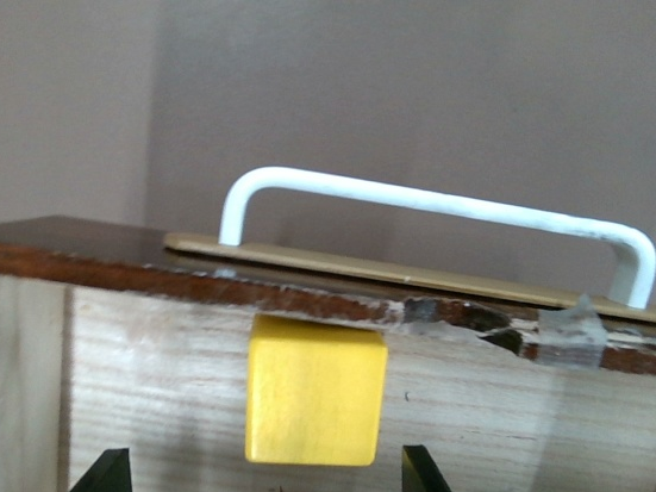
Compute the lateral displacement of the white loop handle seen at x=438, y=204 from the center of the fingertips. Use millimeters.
right 61
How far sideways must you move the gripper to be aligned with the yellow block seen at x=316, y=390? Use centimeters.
right 1.7
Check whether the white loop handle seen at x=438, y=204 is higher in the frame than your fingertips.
yes
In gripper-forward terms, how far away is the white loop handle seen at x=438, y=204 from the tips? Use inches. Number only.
0.4
